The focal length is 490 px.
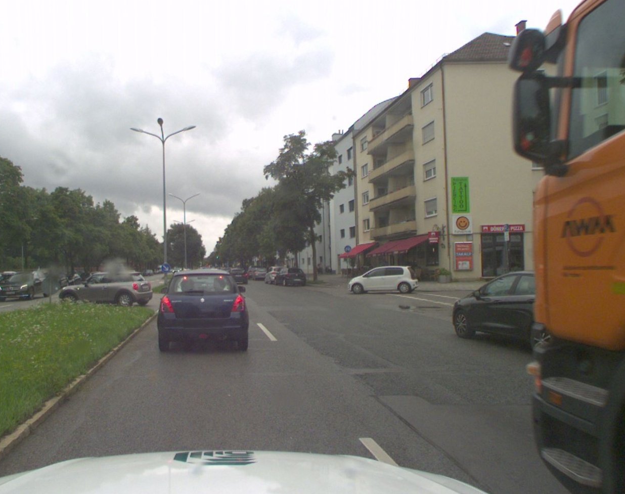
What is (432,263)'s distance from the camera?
38.7 meters

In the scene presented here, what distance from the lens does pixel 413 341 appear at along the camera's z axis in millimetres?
10439

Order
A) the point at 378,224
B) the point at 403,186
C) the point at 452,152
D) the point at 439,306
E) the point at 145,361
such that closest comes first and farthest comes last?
1. the point at 145,361
2. the point at 439,306
3. the point at 452,152
4. the point at 403,186
5. the point at 378,224

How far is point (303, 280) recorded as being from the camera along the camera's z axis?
38543 millimetres

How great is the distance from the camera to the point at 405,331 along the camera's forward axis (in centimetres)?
1204

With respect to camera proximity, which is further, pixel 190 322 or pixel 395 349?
pixel 395 349

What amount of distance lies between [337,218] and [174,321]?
53.8 metres

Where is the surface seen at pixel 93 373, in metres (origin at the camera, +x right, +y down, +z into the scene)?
(-3.05, 1.76, 6.37)

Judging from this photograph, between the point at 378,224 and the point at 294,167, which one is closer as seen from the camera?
the point at 294,167

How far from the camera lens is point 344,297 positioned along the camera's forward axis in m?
25.4

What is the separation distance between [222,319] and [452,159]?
30.2 metres

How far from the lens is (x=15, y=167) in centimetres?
3380

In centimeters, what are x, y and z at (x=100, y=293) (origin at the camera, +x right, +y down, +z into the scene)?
(-818, 178, 1786)

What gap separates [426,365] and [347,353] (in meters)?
1.42

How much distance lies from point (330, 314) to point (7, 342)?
1023cm

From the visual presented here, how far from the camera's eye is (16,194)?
107 ft

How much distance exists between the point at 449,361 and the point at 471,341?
2377mm

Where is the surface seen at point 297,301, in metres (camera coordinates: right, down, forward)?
(-0.74, 2.40, 22.20)

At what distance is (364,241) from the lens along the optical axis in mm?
52744

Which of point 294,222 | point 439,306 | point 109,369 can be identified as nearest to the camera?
point 109,369

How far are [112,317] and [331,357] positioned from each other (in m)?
6.02

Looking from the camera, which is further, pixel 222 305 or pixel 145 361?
pixel 222 305

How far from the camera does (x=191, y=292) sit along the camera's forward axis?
8545 millimetres
